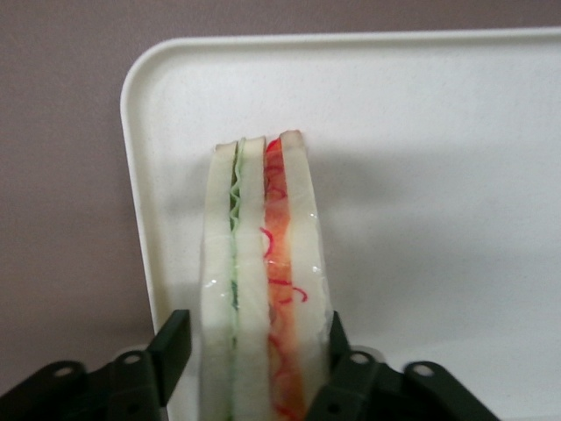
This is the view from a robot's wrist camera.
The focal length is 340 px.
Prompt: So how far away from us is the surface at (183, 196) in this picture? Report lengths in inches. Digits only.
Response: 7.4

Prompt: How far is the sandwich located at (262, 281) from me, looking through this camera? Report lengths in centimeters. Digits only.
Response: 13.1

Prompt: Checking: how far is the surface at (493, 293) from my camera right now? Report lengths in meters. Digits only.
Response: 0.215

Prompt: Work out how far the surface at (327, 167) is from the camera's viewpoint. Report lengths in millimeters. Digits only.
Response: 190

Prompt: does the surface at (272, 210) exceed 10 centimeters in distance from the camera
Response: yes

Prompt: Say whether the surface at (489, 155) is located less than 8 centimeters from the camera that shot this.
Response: no

